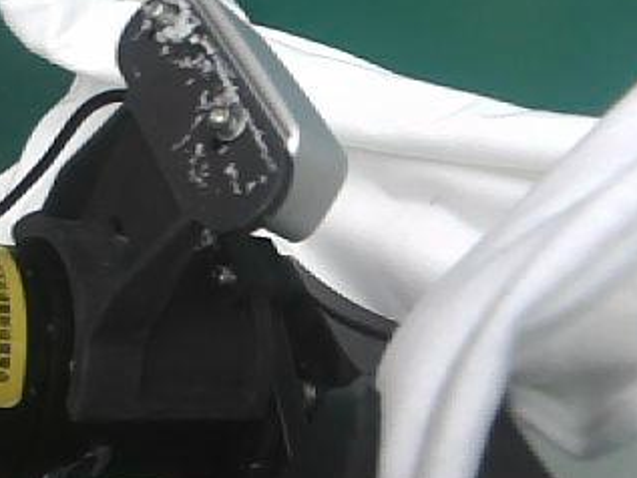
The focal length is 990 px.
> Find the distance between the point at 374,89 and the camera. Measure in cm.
roughly 35 centimeters
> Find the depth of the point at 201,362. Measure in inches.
roughly 8 inches
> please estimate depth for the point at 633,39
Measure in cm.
roughly 32 centimeters
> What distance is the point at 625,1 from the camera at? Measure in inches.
roughly 13 inches
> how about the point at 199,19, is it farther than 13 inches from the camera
no
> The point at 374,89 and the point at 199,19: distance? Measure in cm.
roughly 16 centimeters
